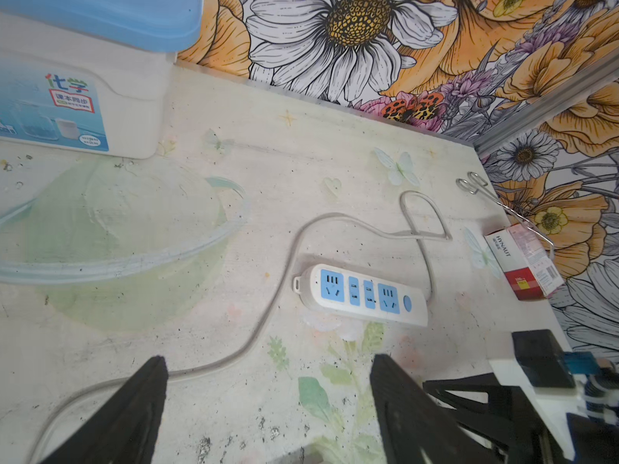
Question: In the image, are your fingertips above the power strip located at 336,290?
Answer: No.

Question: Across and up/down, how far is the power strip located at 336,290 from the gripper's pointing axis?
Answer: Right by 3 inches, then down by 5 inches.

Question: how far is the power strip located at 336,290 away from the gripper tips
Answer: 10 inches.

